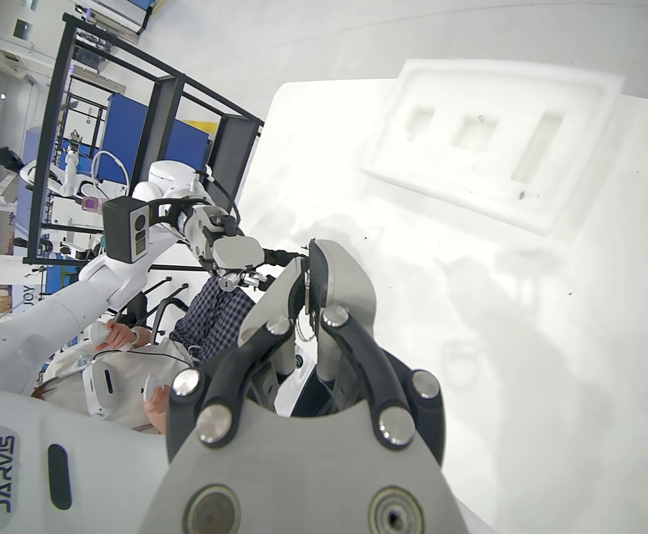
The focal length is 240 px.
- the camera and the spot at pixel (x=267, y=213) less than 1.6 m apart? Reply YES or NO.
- YES.
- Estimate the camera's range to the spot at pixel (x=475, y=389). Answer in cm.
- 34.2 cm.
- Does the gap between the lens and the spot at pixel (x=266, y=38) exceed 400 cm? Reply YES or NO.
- NO.
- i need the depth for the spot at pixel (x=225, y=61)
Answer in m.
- 2.183 m.
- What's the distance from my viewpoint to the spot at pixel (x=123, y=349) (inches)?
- 31.2 in.
